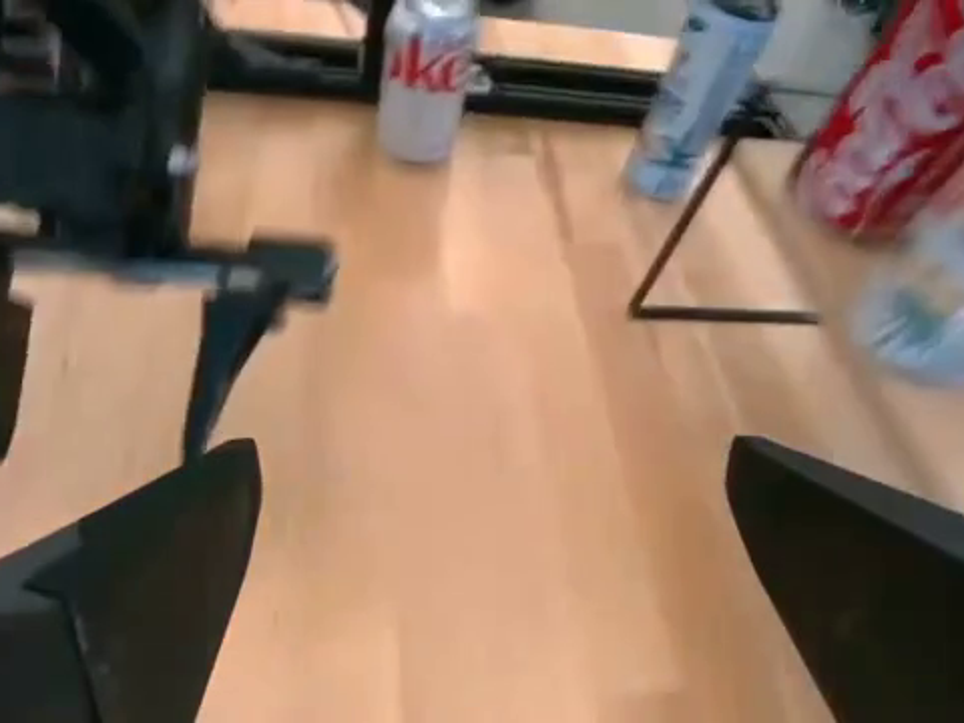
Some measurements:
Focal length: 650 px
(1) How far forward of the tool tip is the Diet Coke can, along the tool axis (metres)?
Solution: 0.416 metres
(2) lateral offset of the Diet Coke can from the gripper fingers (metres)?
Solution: 0.015 metres left
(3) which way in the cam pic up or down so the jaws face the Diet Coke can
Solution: up
